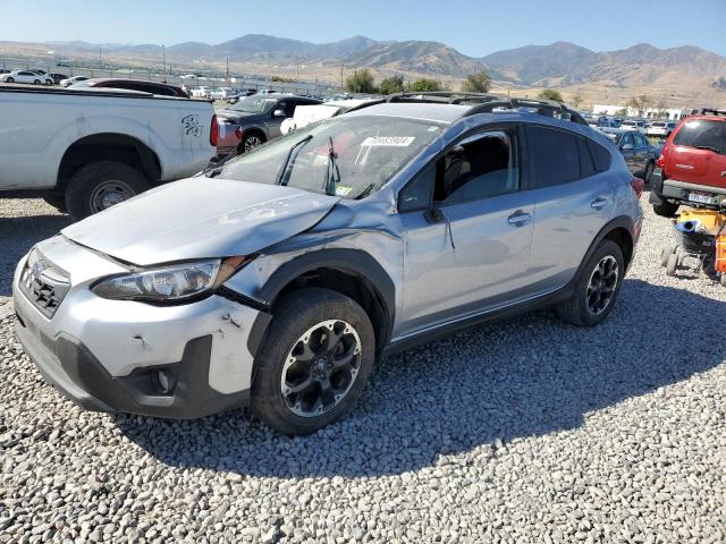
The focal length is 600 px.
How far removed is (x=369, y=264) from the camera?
3.07 m

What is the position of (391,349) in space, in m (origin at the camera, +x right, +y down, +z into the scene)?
(0.16, 0.44, 3.40)

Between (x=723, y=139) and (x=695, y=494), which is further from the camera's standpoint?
(x=723, y=139)

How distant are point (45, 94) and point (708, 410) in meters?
6.44

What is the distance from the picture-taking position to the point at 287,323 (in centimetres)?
280

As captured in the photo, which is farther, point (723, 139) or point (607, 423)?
point (723, 139)

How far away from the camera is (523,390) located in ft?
12.3

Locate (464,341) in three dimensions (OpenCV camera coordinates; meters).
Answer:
(0.75, 0.51, 4.40)

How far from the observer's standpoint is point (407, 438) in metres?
3.15

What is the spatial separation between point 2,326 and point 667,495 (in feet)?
13.9

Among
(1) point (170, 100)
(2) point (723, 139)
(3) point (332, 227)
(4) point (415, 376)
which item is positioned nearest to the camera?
(3) point (332, 227)

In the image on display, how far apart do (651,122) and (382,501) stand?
4138cm

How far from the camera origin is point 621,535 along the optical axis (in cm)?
257

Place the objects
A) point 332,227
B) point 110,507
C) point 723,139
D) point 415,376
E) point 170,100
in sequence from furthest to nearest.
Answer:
point 723,139 > point 170,100 > point 415,376 > point 332,227 > point 110,507

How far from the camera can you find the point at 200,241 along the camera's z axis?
2.70 metres

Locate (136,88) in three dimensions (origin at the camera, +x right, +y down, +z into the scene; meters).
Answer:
(-4.93, -3.99, 12.98)

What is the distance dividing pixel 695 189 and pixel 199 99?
760cm

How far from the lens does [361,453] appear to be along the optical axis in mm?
2986

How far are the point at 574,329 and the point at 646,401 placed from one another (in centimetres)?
113

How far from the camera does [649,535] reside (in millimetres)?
2588

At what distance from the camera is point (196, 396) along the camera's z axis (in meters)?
2.61

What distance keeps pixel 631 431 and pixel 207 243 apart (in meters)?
2.57

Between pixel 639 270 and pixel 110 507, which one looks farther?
pixel 639 270
